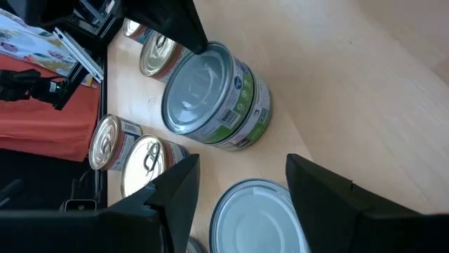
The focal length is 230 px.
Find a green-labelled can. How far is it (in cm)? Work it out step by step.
Pixel: (208, 97)
Endpoints: (186, 136), (231, 54)
Span in pixels = √((231 − 186)² + (136 − 54)²) = 94 px
True span ≈ 7.5 cm
Depth = focal length × true span / span in pixels = 230 × 7.5 / 94 = 18.4 cm
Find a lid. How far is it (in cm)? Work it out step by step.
Pixel: (197, 88)
Endpoints: (175, 132), (219, 43)
Span in pixels = √((219 − 175)² + (132 − 43)²) = 99 px
True span ≈ 8.4 cm
Depth = focal length × true span / span in pixels = 230 × 8.4 / 99 = 19.5 cm
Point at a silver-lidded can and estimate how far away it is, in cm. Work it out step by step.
Pixel: (117, 132)
Endpoints: (99, 169), (124, 119)
Span in pixels = √((124 − 99)² + (169 − 119)²) = 56 px
True span ≈ 8.0 cm
Depth = focal length × true span / span in pixels = 230 × 8.0 / 56 = 32.9 cm
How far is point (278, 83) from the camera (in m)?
0.218
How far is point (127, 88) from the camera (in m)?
0.451
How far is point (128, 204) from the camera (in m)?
0.062
